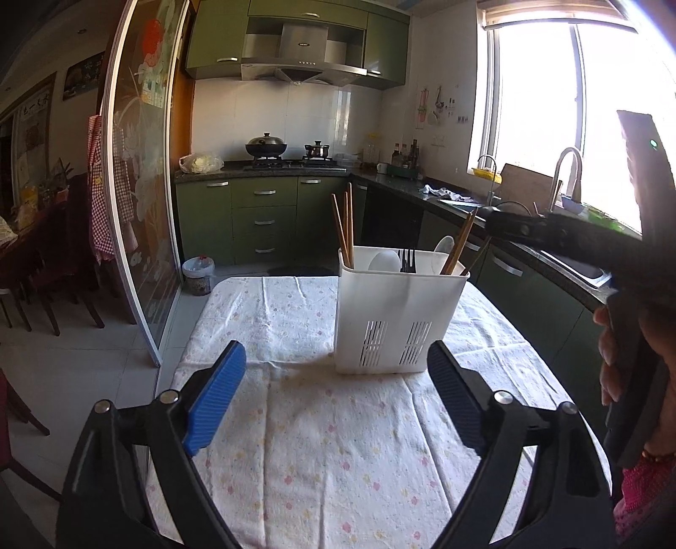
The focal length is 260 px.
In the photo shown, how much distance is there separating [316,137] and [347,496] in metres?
2.41

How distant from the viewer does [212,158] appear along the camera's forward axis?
1.55 meters

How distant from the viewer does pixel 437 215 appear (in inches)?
39.80

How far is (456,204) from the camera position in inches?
43.74

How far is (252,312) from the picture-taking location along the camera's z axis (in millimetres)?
426

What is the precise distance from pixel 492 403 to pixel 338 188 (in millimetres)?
1893

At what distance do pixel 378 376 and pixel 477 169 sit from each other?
1.53 m

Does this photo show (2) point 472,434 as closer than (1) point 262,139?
Yes

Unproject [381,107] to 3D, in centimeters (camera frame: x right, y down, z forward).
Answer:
(44.5, -163.7, 211.4)

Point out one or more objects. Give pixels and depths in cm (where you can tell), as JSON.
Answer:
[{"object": "wall stickers", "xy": [435, 106], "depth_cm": 152.6}, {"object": "range hood", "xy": [303, 43]}]

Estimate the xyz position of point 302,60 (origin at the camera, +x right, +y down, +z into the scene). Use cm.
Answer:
(-23.6, -152.3, 135.3)

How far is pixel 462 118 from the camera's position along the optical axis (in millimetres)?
1343

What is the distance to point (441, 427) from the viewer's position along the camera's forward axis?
25.4 centimetres

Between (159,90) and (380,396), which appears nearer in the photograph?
(380,396)

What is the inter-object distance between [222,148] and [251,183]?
659 millimetres

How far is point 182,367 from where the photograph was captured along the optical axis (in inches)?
11.63

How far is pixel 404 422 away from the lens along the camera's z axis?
261mm

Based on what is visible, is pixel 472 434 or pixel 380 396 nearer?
pixel 472 434
